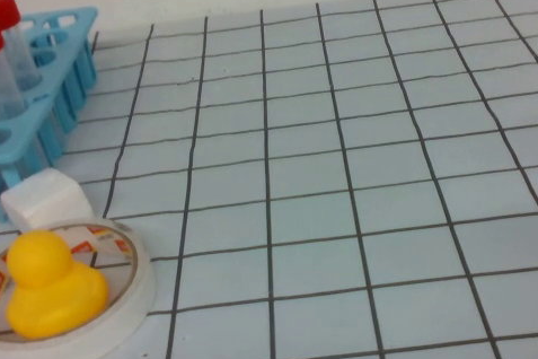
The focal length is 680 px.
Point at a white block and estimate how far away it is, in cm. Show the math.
Pixel: (49, 196)
Endpoints: (12, 222), (80, 188)
Size in the image = sqrt((80 - 12)**2 + (222 - 188)**2) = 76 px
Actual size ~ 4.1 cm
Distance = focal length * actual size / size in the image = 680 * 4.1 / 76 = 36.7 cm
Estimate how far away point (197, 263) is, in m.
0.360
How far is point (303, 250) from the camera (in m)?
0.360
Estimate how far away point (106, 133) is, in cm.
46.7
